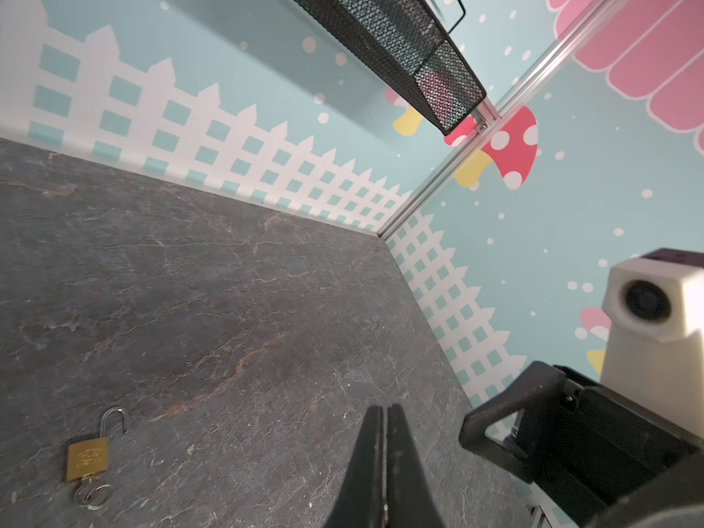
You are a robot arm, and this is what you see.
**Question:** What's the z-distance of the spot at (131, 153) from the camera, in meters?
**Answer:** Its depth is about 0.492 meters.

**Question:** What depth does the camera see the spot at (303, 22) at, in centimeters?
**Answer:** 43.9 centimeters, roughly.

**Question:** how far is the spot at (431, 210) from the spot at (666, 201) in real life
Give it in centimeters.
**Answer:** ~50.4 centimeters

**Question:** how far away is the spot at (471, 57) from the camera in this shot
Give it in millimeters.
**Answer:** Roughly 579 millimeters.

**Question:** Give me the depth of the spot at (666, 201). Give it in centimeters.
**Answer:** It's roughly 48.9 centimeters from the lens.

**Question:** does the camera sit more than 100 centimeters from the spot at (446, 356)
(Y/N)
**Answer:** N.

